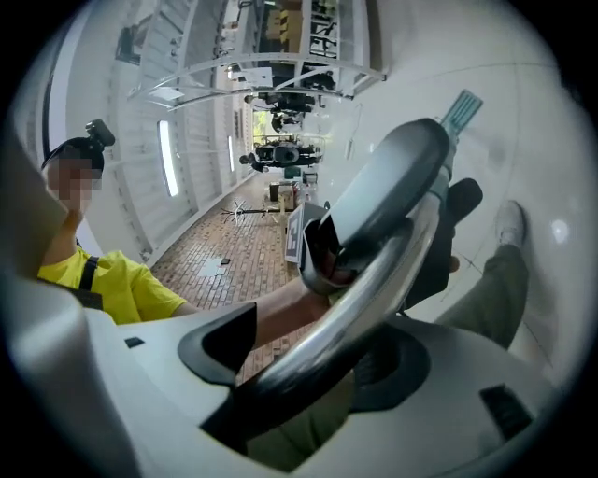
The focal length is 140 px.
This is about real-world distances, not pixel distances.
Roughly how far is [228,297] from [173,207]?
8.067 feet

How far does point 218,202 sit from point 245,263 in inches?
108.57

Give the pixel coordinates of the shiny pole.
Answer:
(374,300)

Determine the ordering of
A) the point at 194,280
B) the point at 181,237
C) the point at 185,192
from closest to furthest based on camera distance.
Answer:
1. the point at 194,280
2. the point at 181,237
3. the point at 185,192

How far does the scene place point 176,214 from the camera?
2349 mm

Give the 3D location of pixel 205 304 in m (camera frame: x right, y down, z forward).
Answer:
(-0.872, 0.620, 1.086)

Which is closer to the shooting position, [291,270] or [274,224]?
[291,270]

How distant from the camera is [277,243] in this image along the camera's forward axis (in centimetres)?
196.6

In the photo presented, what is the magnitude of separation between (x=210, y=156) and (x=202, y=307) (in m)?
4.258

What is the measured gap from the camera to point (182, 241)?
190.2 cm

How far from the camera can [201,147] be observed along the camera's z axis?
2948 mm

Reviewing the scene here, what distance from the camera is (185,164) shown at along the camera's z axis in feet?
7.908

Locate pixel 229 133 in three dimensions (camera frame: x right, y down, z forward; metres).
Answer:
(-2.434, -3.581, 3.940)

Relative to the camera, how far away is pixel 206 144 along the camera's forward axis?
10.353 feet

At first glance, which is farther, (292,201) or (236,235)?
(292,201)

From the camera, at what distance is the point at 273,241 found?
2000mm

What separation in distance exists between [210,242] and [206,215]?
1193 mm

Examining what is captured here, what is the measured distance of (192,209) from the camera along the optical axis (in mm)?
2932
